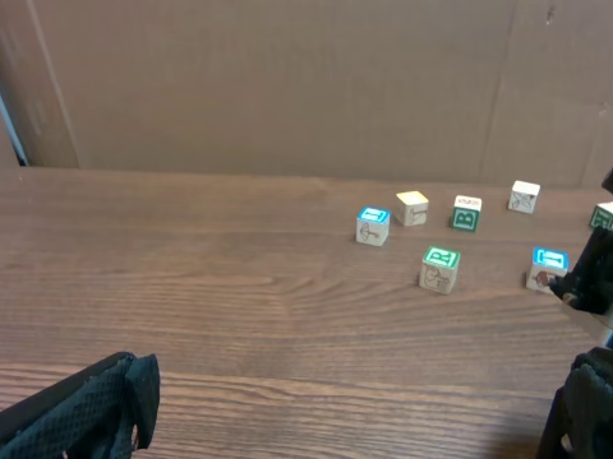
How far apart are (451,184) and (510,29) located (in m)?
0.214

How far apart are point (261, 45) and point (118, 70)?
22.8 centimetres

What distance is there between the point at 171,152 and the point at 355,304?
459 millimetres

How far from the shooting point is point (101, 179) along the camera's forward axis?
644mm

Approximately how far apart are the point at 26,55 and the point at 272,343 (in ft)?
2.053

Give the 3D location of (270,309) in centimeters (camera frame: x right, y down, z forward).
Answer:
(-3.1, 7.0, 36.9)

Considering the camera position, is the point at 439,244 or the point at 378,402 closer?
the point at 378,402

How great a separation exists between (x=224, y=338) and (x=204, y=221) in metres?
0.210

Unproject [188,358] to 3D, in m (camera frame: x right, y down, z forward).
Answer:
(-0.089, 0.099, 0.324)

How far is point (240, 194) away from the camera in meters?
0.582

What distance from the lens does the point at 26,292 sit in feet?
1.336

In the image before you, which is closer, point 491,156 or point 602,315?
point 602,315

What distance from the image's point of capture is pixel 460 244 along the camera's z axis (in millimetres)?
450

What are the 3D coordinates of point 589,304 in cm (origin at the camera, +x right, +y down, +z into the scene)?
(13.7, 3.6, 18.8)

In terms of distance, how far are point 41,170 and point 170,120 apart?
216mm

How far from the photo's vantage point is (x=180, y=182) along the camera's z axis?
623mm

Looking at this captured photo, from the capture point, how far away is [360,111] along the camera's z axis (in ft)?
1.944

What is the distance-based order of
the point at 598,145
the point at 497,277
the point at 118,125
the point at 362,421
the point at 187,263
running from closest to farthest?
the point at 362,421
the point at 497,277
the point at 187,263
the point at 598,145
the point at 118,125

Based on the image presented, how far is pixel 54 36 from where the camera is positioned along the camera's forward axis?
638 mm

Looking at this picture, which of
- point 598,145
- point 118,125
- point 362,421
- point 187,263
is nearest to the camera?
point 362,421

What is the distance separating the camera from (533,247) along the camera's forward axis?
43.9cm

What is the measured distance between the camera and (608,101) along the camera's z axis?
51.7cm

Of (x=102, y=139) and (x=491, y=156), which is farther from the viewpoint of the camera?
(x=102, y=139)
